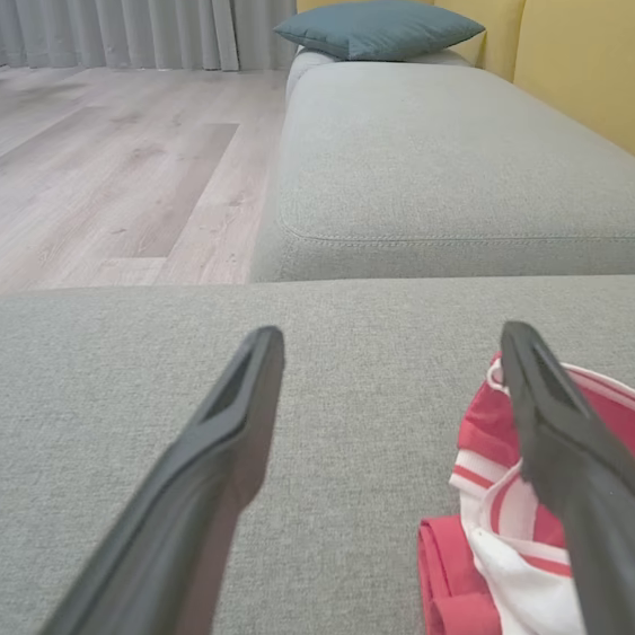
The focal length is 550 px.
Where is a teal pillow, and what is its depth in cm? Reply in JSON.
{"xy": [386, 28], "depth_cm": 155.6}
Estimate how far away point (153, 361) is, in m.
0.317
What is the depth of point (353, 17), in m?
1.610
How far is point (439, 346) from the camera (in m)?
0.332
